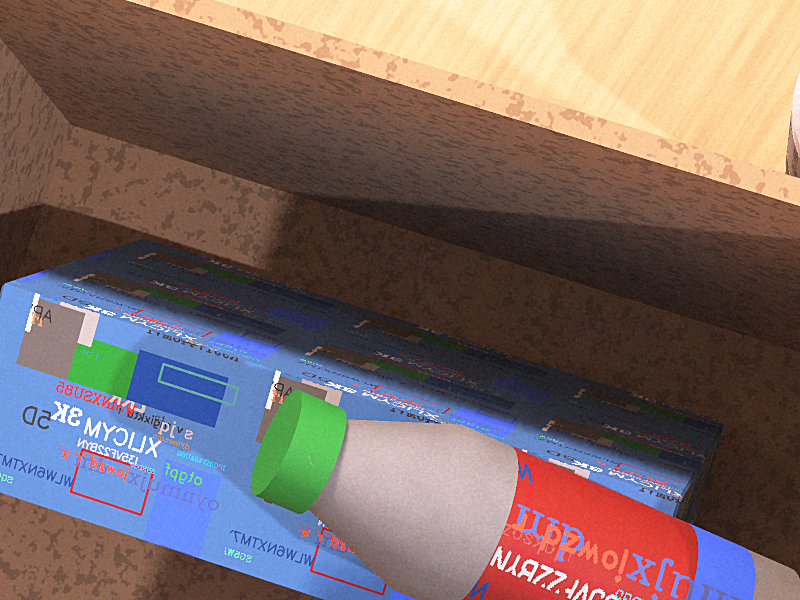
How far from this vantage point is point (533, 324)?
105.4 centimetres

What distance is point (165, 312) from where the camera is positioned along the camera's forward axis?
93.4 centimetres

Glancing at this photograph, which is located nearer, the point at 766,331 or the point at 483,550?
the point at 483,550

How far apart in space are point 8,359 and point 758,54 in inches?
11.53

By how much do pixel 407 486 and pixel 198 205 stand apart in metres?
0.252

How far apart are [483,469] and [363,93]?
0.108m

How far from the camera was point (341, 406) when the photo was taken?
893 millimetres

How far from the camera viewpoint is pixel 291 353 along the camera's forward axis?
927mm

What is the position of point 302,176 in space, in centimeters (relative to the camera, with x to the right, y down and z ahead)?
(-3.1, -3.9, 103.1)

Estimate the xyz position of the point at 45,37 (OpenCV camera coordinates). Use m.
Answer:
(-0.103, -0.076, 0.947)

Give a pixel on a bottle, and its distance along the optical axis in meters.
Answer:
(490, 517), 0.844 meters

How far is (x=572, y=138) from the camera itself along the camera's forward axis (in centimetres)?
84.4

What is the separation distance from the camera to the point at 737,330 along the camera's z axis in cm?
104.3

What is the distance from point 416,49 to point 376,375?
0.590 feet

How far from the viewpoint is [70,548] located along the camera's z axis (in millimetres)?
1055

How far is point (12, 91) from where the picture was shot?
1.001m

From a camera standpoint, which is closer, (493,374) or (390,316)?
(493,374)

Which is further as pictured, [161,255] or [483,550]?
[161,255]
